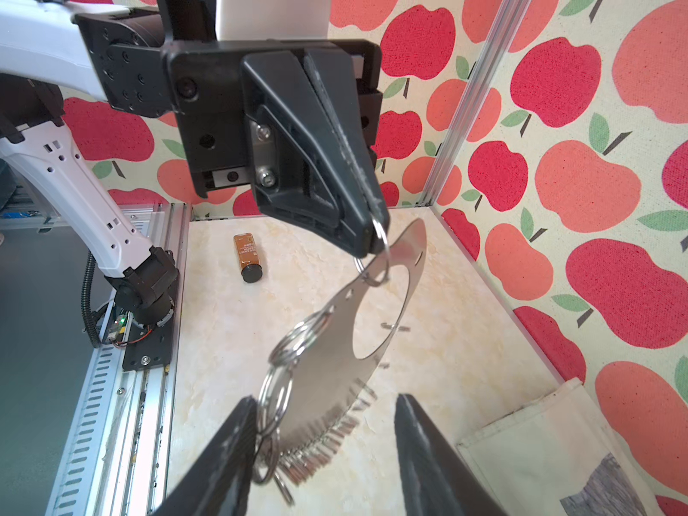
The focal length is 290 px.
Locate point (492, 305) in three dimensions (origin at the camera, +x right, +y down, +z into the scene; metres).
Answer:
(0.345, 0.103, 0.709)

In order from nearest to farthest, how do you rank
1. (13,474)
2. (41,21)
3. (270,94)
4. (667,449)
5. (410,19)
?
(270,94) < (41,21) < (13,474) < (667,449) < (410,19)

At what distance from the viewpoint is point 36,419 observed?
1.301 ft

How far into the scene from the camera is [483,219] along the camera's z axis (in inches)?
31.28

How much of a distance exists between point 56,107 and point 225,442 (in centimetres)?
43.1

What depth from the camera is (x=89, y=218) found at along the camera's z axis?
0.351 metres

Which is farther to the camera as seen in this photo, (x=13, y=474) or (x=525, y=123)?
(x=525, y=123)

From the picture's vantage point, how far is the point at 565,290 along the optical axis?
0.625 metres

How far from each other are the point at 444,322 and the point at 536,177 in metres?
0.359

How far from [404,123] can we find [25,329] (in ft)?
2.946

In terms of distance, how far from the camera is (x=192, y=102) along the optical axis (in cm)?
10.7

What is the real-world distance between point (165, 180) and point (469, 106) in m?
0.802

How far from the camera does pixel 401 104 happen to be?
73.6 centimetres

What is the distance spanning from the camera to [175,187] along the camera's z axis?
701 millimetres

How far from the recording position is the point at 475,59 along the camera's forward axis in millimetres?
716

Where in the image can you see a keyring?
(333,353)

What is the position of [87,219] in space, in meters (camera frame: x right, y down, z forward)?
(-0.333, -0.047, 0.350)

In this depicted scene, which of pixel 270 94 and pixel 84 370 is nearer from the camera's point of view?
pixel 270 94
